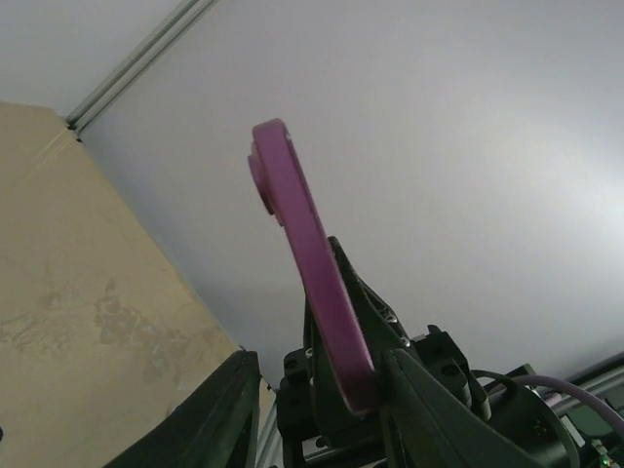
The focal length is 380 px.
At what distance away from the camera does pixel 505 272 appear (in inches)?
28.48

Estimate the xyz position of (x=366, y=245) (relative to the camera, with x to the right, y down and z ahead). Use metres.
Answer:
(0.104, 0.020, 0.756)

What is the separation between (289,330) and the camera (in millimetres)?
822

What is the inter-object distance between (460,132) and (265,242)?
0.427 metres

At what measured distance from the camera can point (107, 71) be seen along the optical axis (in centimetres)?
72.7

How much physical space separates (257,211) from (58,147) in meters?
0.371

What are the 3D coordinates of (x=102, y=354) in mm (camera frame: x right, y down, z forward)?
(-282, 160, 506)

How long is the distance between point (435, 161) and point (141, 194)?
59.5cm

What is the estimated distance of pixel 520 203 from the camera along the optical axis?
0.687 metres

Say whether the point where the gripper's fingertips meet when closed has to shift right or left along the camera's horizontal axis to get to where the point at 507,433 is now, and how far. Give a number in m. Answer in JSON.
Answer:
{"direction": "right", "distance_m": 0.115}

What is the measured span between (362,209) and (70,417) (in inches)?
21.61

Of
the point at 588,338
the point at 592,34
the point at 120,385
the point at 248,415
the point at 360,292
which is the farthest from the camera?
the point at 588,338

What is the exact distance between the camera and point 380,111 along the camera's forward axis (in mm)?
698

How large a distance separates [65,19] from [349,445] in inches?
27.06

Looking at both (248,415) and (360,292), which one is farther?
(360,292)

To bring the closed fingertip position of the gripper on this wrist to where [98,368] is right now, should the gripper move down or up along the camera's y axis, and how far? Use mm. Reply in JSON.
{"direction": "down", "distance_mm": 138}

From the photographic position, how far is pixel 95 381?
474mm

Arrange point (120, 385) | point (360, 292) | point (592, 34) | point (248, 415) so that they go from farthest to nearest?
1. point (592, 34)
2. point (120, 385)
3. point (360, 292)
4. point (248, 415)

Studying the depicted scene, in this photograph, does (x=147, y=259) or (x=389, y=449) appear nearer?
(x=389, y=449)

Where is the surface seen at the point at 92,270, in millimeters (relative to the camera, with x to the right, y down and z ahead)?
(-335, 53, 573)

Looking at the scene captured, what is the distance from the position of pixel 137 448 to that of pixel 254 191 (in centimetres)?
72.7

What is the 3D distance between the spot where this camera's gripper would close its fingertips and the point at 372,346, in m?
0.075

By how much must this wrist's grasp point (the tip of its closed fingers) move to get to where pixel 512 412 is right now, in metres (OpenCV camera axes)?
(0.121, 0.076, 0.137)

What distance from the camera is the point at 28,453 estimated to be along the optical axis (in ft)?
1.232

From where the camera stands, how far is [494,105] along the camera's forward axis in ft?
2.174

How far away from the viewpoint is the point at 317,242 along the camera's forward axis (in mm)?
79

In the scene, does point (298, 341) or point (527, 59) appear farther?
point (298, 341)
